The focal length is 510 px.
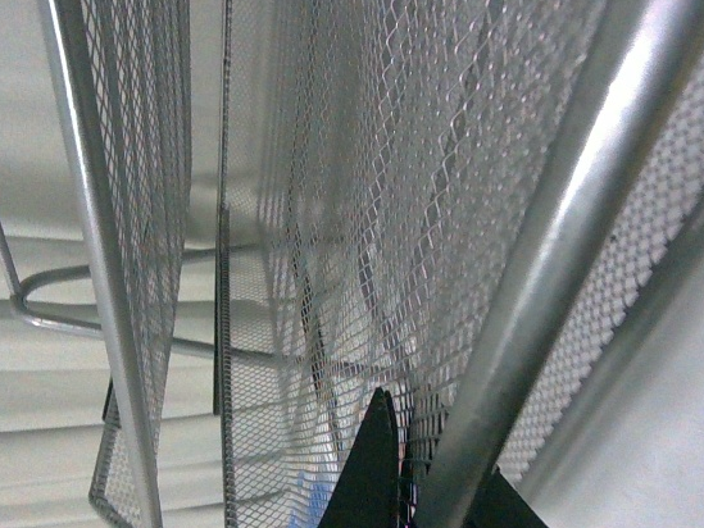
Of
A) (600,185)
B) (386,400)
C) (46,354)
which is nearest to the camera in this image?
(600,185)

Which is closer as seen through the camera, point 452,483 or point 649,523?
point 452,483

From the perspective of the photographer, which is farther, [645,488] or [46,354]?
[46,354]

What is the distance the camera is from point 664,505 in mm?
159

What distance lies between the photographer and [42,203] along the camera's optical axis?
405 mm

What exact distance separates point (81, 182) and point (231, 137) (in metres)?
0.328

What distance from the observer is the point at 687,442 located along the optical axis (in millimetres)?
153

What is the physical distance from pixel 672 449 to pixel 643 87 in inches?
5.59

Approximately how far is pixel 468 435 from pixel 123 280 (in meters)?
0.081

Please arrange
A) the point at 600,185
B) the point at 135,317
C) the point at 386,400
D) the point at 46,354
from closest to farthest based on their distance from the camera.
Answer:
1. the point at 600,185
2. the point at 386,400
3. the point at 135,317
4. the point at 46,354

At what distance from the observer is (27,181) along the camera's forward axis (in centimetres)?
39.9

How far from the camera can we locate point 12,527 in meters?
0.629

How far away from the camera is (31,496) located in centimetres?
60.8

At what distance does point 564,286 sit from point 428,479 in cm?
3.5

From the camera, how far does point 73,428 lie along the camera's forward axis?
56.5 cm

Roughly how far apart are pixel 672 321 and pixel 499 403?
0.394 feet

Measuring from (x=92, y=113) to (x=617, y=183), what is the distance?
85 mm

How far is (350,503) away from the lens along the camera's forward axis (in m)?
0.067

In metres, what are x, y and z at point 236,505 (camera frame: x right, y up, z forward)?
(-0.051, -0.106, 0.218)

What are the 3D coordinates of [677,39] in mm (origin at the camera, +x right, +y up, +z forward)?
(36, 25, 57)

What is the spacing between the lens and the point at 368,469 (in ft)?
0.236

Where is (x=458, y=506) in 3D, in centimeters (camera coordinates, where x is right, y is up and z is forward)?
(1.4, -3.2, 6.7)

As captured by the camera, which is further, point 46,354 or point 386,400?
point 46,354
